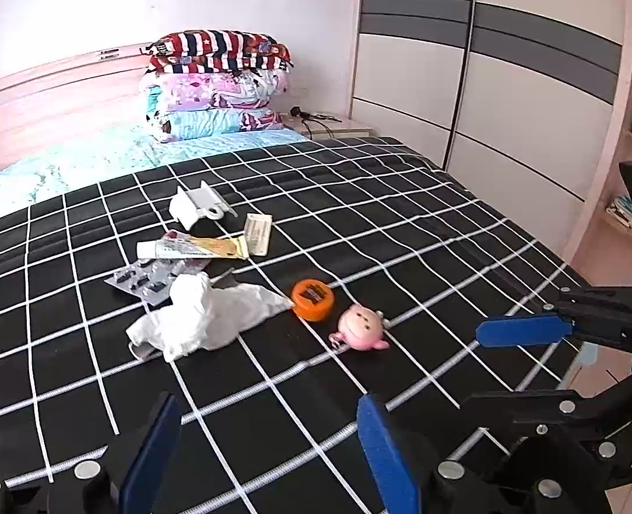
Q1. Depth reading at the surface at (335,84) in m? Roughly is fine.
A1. 2.23 metres.

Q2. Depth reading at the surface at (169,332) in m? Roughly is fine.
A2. 0.20 metres.

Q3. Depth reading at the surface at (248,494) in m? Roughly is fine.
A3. 0.15 metres.

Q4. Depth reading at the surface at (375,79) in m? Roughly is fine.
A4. 2.13 metres.

